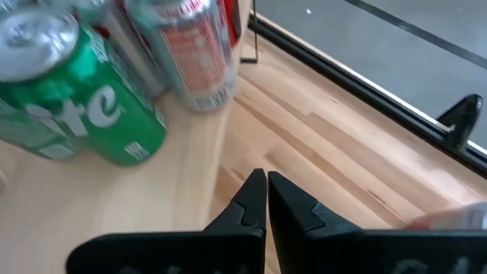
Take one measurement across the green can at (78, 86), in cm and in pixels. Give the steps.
Actual size ≈ 6.2 cm
Endpoints: (53, 129), (105, 41)
Apparent size = sqrt((105 - 53)^2 + (129 - 41)^2) = 102 px
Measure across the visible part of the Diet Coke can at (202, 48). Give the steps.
Actual size ≈ 5.8 cm
Endpoints: (156, 58), (230, 43)
Apparent size = sqrt((230 - 156)^2 + (58 - 43)^2) = 76 px
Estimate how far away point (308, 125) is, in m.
0.40
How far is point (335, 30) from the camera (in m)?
1.60
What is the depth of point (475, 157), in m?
0.34
